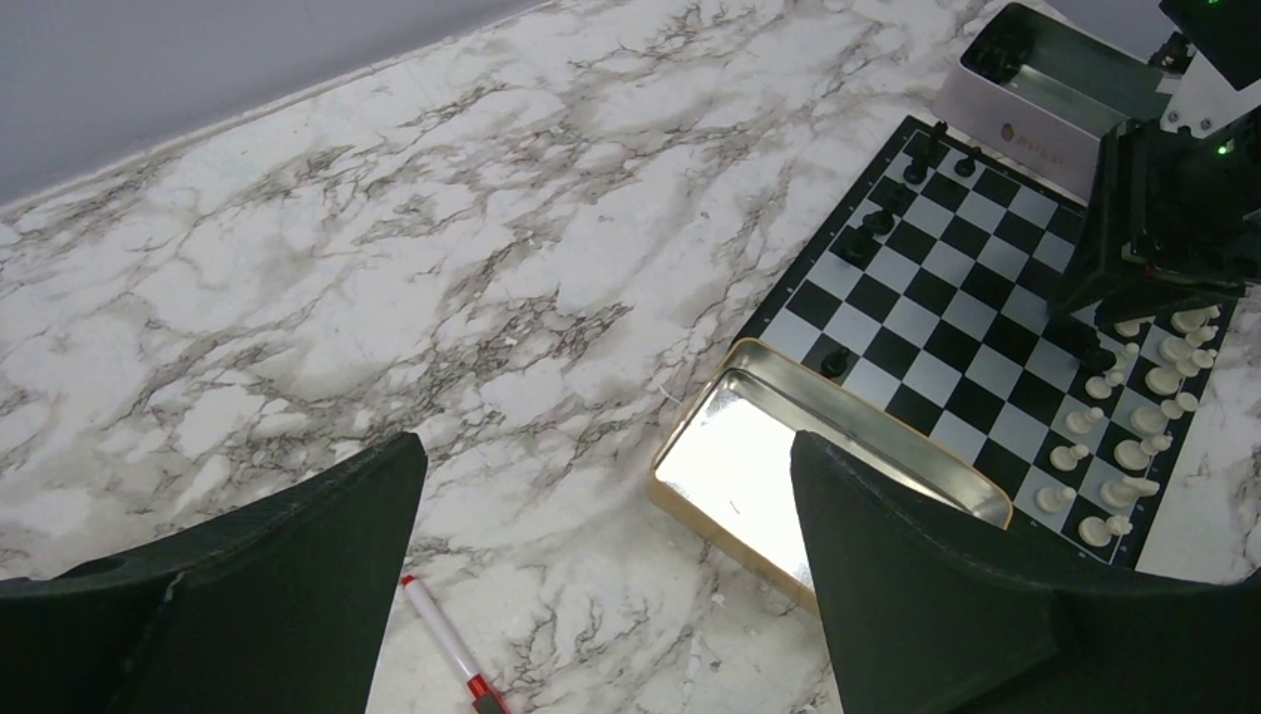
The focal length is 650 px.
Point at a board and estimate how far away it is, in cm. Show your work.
Position in the image: (965, 365)
Edge pixels: (829, 217), (1177, 456)
Apparent span = √((1177 - 829)² + (456 - 217)²) = 422 px
Real span ≈ 28.4 cm
Distance = focal length · real span / apparent span = 650 · 28.4 / 422 = 43.7 cm
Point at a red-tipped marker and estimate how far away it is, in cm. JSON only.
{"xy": [448, 632], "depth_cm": 37.4}
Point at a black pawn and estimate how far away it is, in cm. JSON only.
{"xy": [833, 365], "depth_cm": 44.0}
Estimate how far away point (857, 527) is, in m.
0.11
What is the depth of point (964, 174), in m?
0.52
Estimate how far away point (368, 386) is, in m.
0.44
